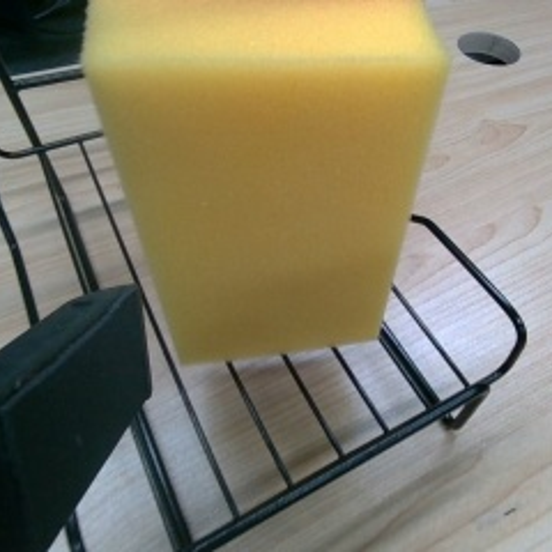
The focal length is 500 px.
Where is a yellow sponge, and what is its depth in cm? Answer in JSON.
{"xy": [267, 97], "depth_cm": 9.8}
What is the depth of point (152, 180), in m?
0.110
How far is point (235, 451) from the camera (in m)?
0.188
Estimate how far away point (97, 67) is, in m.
0.091
